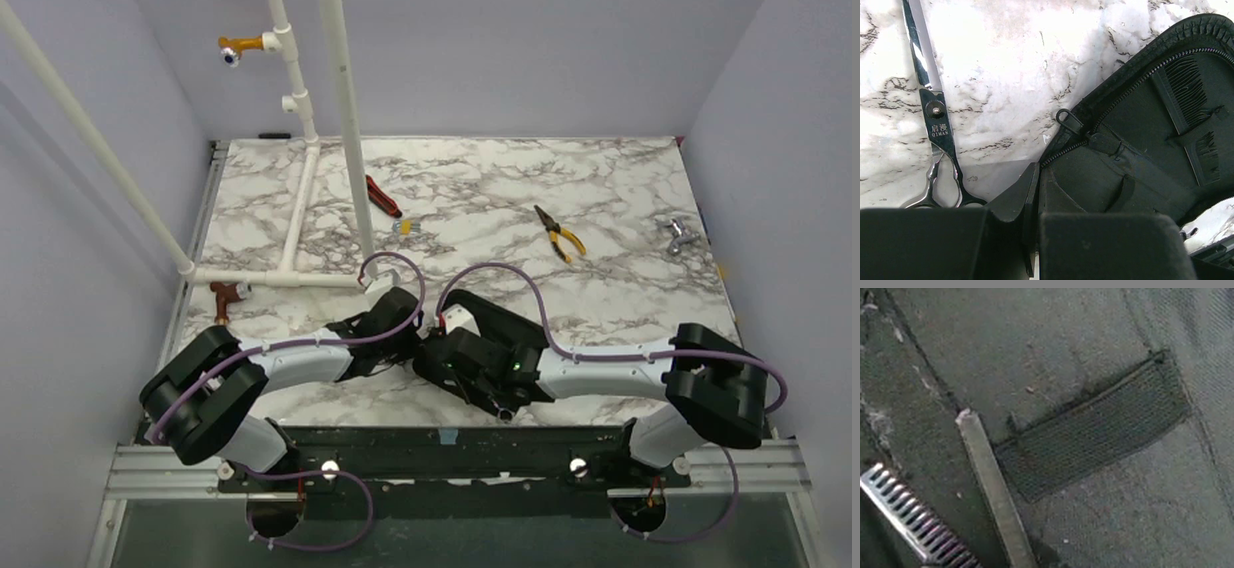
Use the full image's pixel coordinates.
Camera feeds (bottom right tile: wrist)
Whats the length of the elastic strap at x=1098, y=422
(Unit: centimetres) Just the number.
4.5

